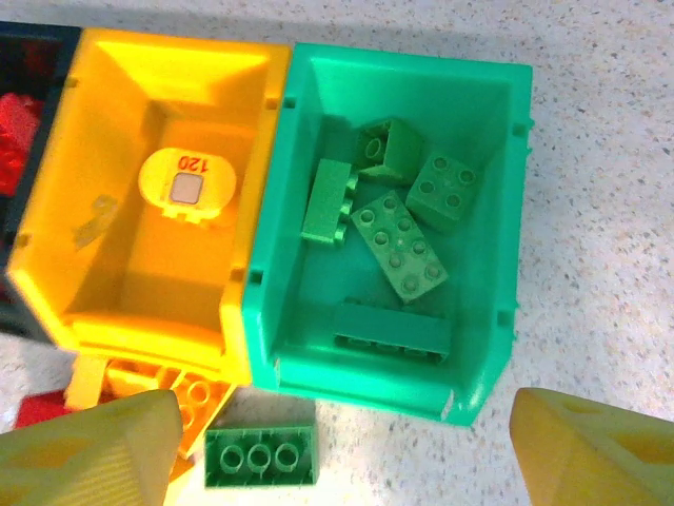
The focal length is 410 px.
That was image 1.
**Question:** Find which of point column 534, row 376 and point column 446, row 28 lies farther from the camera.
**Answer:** Point column 446, row 28

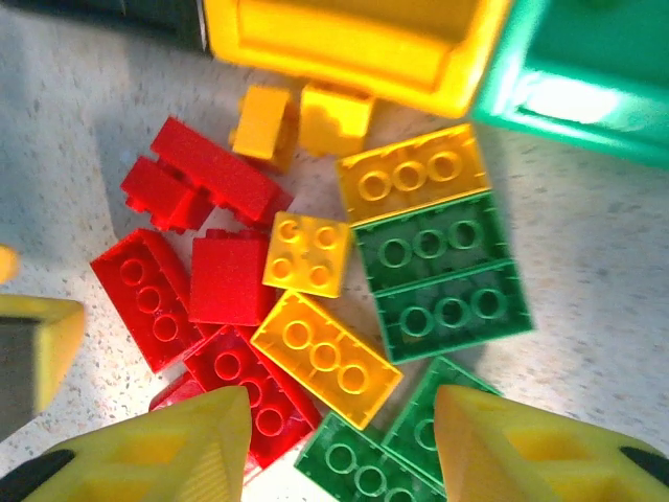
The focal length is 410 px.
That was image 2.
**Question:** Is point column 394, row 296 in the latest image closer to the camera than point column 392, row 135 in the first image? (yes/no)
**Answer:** Yes

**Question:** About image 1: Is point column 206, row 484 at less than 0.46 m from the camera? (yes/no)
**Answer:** Yes

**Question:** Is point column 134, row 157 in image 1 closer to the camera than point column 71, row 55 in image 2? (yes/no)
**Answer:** No

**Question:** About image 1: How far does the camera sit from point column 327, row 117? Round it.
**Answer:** ~0.26 m

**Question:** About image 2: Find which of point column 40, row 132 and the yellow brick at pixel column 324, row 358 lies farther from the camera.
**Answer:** Point column 40, row 132

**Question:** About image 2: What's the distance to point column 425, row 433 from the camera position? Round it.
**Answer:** ~0.18 m

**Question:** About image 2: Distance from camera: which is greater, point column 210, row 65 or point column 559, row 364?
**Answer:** Point column 210, row 65

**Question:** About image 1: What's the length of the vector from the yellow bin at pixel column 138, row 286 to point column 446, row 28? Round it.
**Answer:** ~0.28 m

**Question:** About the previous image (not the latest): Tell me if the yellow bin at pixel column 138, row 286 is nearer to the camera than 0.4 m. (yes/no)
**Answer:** Yes

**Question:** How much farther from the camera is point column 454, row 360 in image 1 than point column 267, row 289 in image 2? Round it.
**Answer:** 0.03 m

